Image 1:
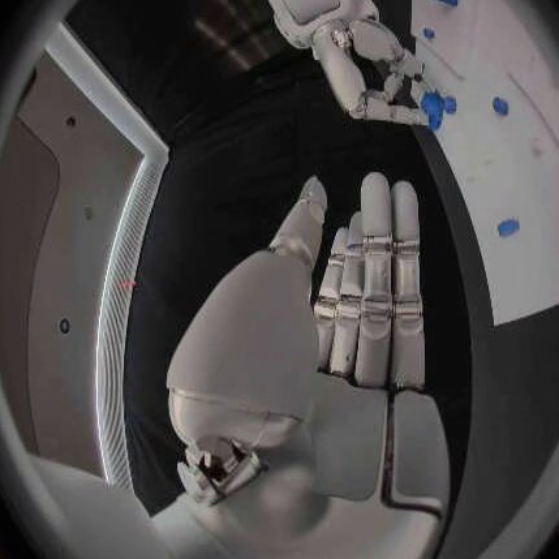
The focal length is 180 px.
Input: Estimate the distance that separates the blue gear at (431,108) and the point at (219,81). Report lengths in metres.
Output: ~1.442 m
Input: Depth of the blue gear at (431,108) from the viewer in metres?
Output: ~0.170 m
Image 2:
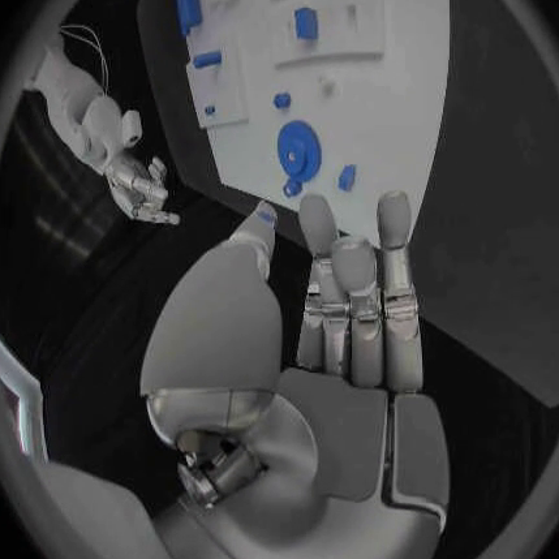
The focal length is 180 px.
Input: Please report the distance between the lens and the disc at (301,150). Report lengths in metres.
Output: ~0.176 m
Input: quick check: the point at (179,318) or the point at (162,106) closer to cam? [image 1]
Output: the point at (179,318)
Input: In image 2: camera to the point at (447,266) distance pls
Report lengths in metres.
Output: ~0.148 m
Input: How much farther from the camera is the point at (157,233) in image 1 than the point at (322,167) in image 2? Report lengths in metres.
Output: 0.913 m
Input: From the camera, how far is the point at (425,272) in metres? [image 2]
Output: ~0.174 m
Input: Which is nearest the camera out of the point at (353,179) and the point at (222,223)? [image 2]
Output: the point at (353,179)
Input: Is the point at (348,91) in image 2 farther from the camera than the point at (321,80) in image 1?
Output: no
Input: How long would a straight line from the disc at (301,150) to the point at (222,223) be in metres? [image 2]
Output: ~0.903 m
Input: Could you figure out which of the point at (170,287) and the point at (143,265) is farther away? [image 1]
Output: the point at (143,265)
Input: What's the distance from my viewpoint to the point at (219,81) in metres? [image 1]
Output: ~0.979 m
